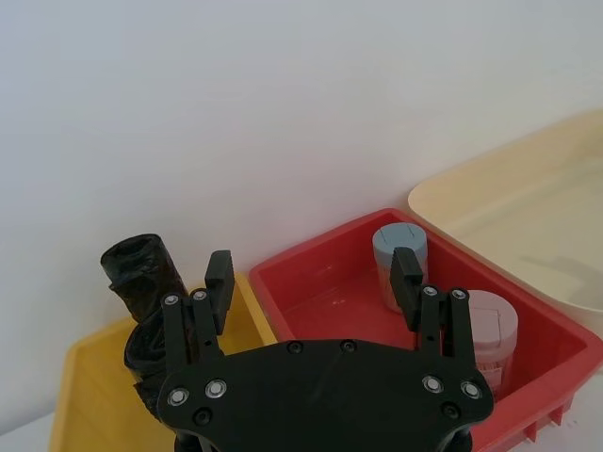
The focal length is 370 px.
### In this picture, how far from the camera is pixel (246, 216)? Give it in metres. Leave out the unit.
0.372

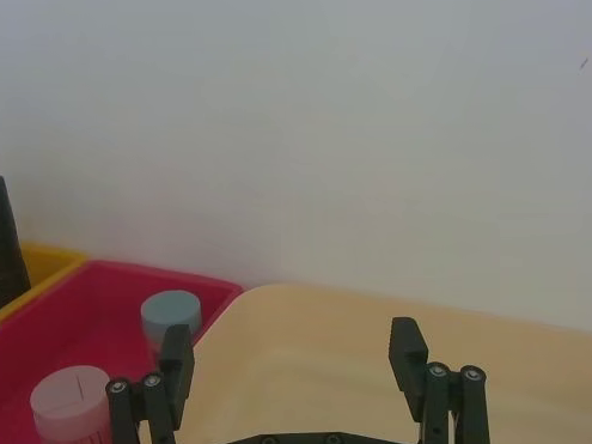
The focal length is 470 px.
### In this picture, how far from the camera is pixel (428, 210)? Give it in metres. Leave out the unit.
0.375

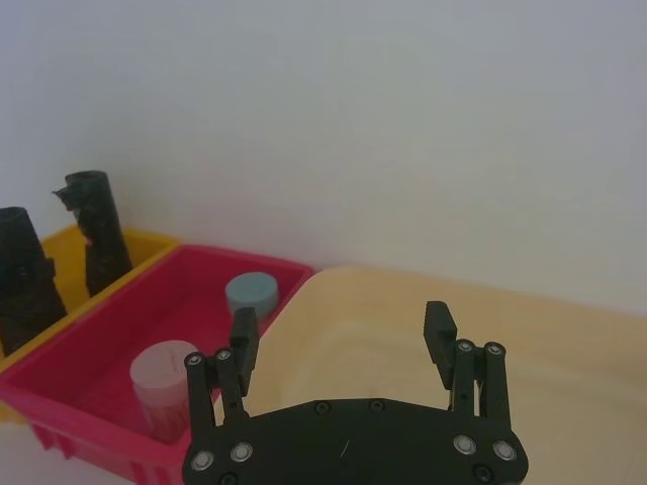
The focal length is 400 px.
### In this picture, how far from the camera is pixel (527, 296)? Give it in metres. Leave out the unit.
0.367

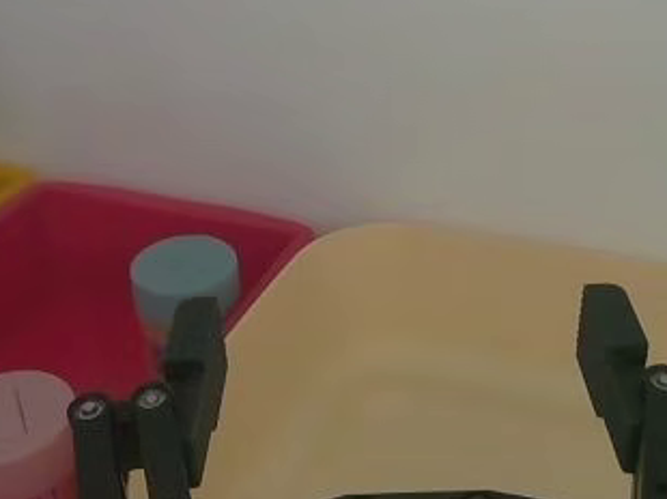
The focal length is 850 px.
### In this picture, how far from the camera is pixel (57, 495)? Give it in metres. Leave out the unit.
0.298

